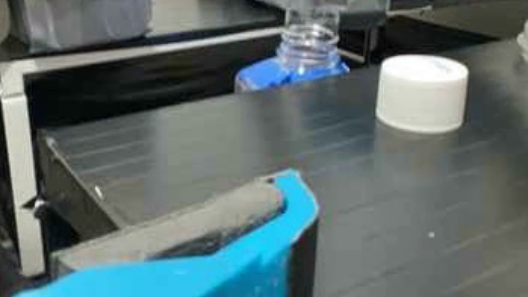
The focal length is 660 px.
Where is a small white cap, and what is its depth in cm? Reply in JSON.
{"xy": [422, 90], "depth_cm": 28.7}
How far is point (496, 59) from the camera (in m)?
0.40
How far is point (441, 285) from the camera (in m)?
0.19
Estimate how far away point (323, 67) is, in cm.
39.1
